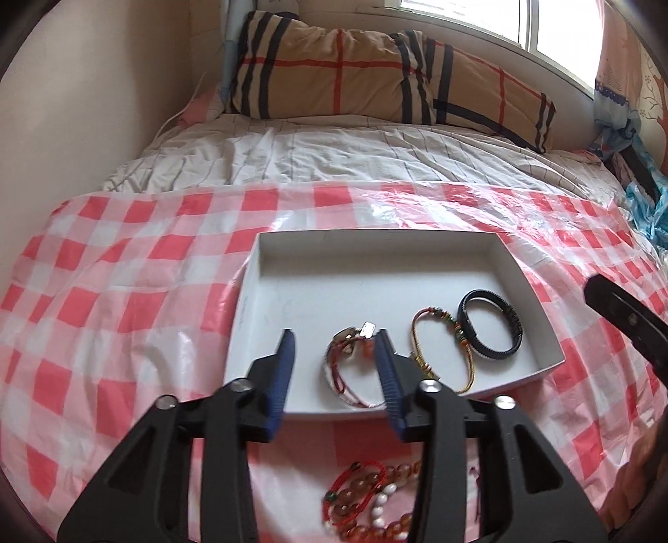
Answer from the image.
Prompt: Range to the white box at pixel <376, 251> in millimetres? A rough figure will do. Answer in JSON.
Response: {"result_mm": 282}

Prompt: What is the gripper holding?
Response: The gripper isn't holding anything.

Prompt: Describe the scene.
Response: A bed by a bright window is partly covered with a checked plastic cloth, and striped pillows rest at the far end. A shallow white tray on the cloth holds a few bracelets, with more beaded ones lying in front of it. Dark gripper jaws reach in from the bottom of the view.

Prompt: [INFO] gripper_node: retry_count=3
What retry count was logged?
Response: The logged retry count is 3.

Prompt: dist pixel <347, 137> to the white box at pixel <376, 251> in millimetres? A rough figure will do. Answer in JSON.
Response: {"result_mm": 435}

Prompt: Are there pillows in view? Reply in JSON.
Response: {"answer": "yes"}

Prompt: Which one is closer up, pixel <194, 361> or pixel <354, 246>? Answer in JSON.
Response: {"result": "pixel <194, 361>"}

